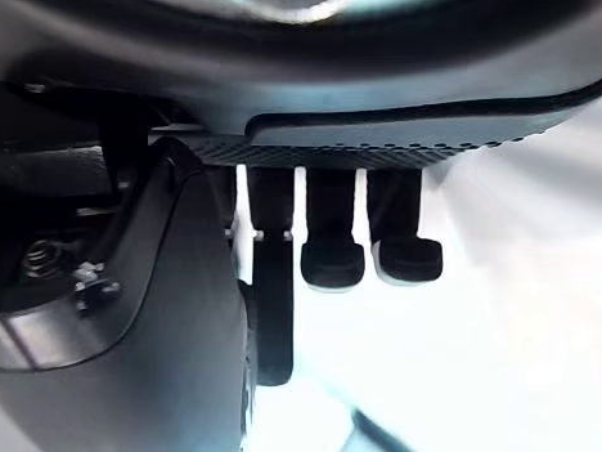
Query: How far back from the lens is point (4,280)? Answer in cm. Format: JSON
Result: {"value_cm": 5}
Query: Compute the depth difference, point (444,148) minus point (515,80). Answer in cm. Format: JSON
Result: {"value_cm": 3}
Query: From this vantage point, how far off is point (351,273)? Answer in cm. Format: JSON
Result: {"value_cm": 14}
Query: Please tell me whether point (432,263) or point (255,348) is farther from the camera. Format: JSON
Result: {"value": "point (432,263)"}
Query: Depth to point (257,246), please. Answer in cm. Format: JSON
Result: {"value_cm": 14}
